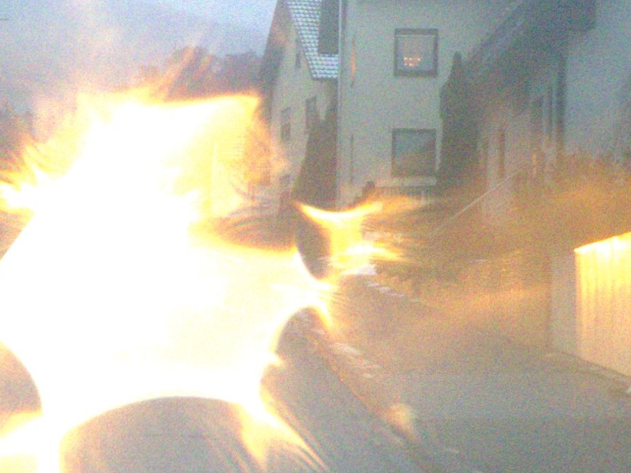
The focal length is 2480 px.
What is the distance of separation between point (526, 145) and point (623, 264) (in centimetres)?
2123

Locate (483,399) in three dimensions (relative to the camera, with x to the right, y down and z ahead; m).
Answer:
(1.33, 1.29, 19.70)

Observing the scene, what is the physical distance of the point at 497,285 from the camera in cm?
3245

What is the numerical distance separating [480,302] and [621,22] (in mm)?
5953

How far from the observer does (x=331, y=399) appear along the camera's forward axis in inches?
825

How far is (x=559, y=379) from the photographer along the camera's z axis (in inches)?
874

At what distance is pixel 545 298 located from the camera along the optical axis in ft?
89.4

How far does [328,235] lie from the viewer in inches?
2746

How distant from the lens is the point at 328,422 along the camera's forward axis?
18631mm

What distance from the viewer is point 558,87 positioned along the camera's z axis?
4063 cm

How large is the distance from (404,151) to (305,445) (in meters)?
52.1

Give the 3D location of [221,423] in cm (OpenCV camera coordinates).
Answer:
(-69, 137, 1821)

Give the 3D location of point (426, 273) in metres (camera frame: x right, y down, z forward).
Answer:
(1.99, 0.65, 44.45)

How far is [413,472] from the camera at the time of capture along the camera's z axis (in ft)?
48.8

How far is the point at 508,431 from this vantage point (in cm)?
1687
